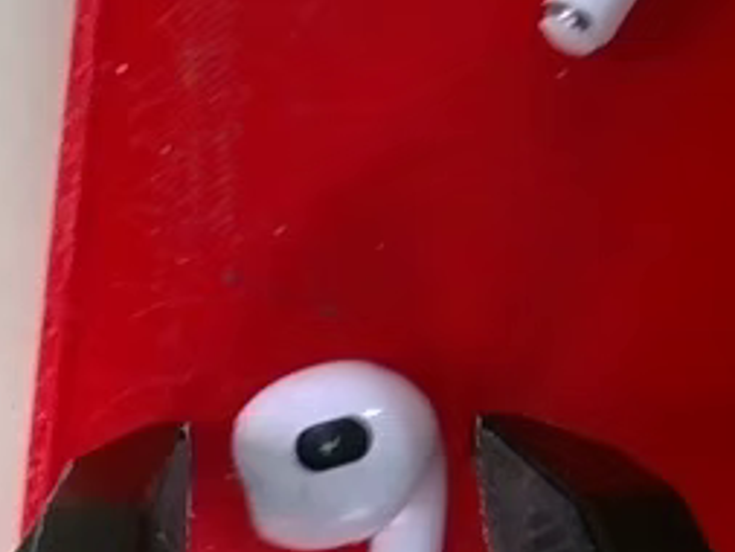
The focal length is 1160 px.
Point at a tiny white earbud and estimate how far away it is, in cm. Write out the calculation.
Location: (338, 457)
Opposite edges: (288, 548), (446, 506)
Span in pixels = sqrt((446 - 288)^2 + (548 - 506)^2) = 163 px
Actual span: about 1.5 cm
Depth = focal length * actual span / span in pixels = 1160 * 1.5 / 163 = 10.7 cm
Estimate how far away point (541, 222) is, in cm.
10.6
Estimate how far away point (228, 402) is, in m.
0.109
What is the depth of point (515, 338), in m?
0.108
